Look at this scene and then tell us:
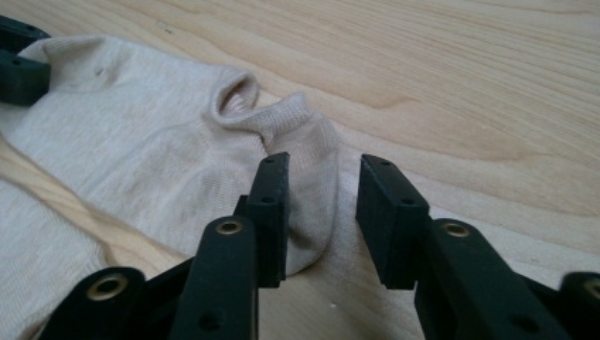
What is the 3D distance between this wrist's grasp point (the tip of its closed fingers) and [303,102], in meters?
0.03

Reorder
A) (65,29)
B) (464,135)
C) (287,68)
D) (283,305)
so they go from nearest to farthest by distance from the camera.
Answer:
(283,305) < (464,135) < (287,68) < (65,29)

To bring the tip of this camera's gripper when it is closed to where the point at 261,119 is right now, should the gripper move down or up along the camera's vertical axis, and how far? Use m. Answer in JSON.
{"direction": "up", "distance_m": 0.024}

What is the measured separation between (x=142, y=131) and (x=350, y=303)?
102 mm

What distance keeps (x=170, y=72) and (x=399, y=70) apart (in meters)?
0.11

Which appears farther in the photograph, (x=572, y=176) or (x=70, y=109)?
(x=70, y=109)

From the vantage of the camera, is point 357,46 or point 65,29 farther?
point 65,29

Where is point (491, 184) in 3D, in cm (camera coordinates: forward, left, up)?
(11.1, -7.0, -0.5)

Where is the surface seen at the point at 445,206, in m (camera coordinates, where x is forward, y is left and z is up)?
(0.108, -0.051, -0.013)

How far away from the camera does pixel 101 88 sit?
0.15m

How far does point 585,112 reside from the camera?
0.403 feet

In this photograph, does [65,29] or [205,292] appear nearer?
[205,292]

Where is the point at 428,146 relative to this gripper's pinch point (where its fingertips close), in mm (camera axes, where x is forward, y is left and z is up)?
(9, -42, 16)

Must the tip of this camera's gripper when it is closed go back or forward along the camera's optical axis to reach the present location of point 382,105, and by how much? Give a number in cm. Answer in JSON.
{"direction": "forward", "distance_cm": 2.1}

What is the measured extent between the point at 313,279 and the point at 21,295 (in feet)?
0.33

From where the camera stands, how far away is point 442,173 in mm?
115

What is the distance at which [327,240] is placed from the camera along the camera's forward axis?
93mm

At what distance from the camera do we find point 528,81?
0.13 metres

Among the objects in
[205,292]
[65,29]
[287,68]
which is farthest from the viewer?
[65,29]

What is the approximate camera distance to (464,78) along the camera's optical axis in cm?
13.7

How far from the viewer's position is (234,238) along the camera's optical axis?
0.212 feet

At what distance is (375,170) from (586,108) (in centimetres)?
10.5

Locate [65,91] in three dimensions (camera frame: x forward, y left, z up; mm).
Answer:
(147, 113, 38)

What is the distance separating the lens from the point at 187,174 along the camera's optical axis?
10.4cm

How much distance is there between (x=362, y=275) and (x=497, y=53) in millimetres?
123

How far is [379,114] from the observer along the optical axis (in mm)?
131
